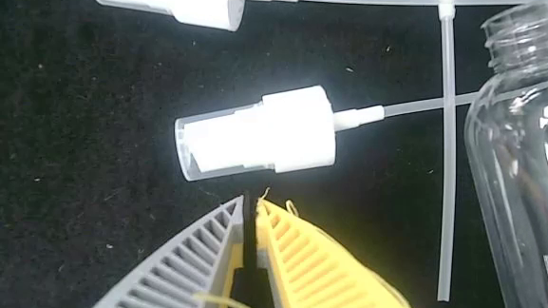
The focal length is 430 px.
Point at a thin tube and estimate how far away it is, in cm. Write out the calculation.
Location: (446, 22)
Edges: (445, 300), (449, 17)
Span in pixels = sqrt((449 - 445)^2 + (300 - 17)^2) = 283 px
Real span: about 8.3 cm
Depth = focal length * real span / span in pixels = 430 * 8.3 / 283 = 12.6 cm
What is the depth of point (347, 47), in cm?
13.4
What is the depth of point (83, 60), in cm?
13.1
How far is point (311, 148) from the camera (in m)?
0.113
